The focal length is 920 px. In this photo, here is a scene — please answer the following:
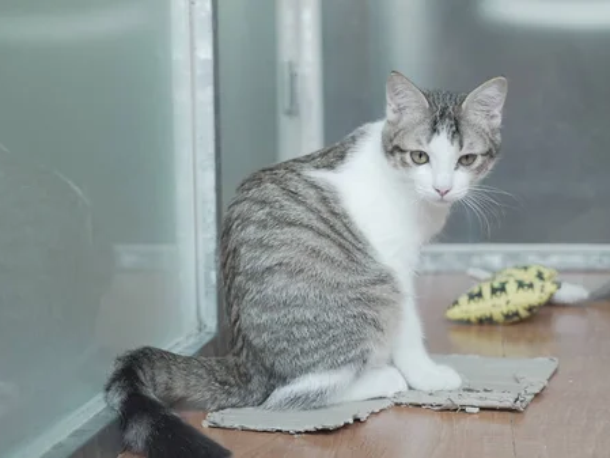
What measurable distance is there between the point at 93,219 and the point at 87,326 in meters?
0.20

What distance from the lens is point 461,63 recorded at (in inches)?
144

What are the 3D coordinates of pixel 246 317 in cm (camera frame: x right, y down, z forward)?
(-11, 17, 180)

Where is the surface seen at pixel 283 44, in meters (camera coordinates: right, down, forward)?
(-0.08, -0.70, 3.52)

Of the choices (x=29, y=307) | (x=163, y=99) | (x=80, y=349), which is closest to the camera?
(x=29, y=307)

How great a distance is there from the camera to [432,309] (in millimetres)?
2906

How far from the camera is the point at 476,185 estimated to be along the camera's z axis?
202 cm

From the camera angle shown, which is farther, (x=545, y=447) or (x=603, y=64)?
(x=603, y=64)

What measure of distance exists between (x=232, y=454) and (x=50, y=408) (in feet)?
1.01

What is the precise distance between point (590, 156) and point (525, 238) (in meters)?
0.41

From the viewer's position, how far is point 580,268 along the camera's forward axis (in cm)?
361

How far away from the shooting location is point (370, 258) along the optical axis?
74.1 inches

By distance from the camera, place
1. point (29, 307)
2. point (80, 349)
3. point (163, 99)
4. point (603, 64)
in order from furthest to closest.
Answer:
point (603, 64) > point (163, 99) > point (80, 349) > point (29, 307)

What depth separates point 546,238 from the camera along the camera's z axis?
144 inches

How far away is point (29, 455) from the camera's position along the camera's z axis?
4.59ft

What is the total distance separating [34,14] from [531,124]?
100 inches

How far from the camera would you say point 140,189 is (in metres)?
1.99

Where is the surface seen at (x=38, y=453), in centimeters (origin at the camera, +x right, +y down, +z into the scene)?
(-41, 35, 143)

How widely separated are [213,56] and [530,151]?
176cm

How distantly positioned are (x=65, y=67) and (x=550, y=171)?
2484mm

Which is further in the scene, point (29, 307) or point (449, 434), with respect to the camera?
point (449, 434)

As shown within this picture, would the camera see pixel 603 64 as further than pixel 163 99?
Yes

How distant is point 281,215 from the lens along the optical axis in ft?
6.11
